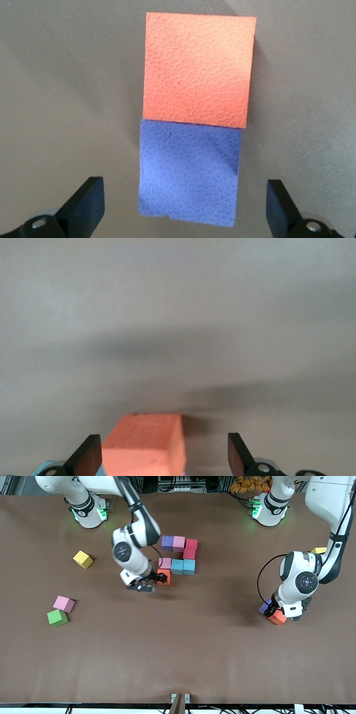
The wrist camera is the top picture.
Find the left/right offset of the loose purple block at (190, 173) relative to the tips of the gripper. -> That's 0.3cm right.
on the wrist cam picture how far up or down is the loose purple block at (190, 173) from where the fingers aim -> About 1.4cm up.
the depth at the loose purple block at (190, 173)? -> Roughly 16.0cm.
